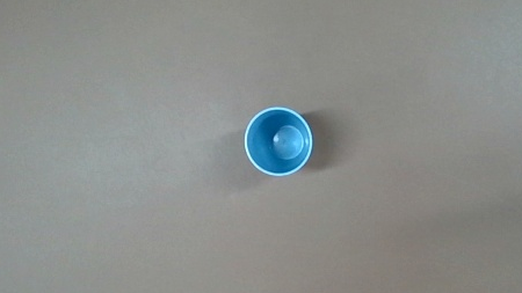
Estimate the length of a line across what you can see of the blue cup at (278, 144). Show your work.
Real size ≈ 8.2 cm
Edges: (278, 108), (278, 175)
Size in pixels = 175 − 108 = 67 px
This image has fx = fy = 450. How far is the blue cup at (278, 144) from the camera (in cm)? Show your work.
Distance from the camera = focal length × real size / size in pixels = 450 × 8.2 / 67 = 55.1 cm
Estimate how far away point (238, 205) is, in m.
0.63
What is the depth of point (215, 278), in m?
0.64
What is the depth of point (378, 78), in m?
0.60
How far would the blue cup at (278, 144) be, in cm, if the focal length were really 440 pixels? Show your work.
Distance from the camera = focal length × real size / size in pixels = 440 × 8.2 / 67 = 53.9 cm
